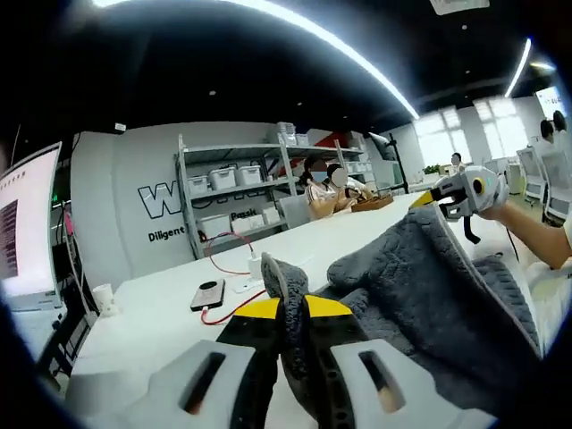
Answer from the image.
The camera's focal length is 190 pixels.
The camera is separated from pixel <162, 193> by 214cm.
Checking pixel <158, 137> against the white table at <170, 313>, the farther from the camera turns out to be pixel <158, 137>.
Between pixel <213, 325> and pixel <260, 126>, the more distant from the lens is pixel <260, 126>.
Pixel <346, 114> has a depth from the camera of 385cm.
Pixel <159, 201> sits 211cm from the camera.
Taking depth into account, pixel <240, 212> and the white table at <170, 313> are 262cm apart.
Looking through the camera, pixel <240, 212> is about 290cm away.
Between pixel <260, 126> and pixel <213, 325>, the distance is 359cm.
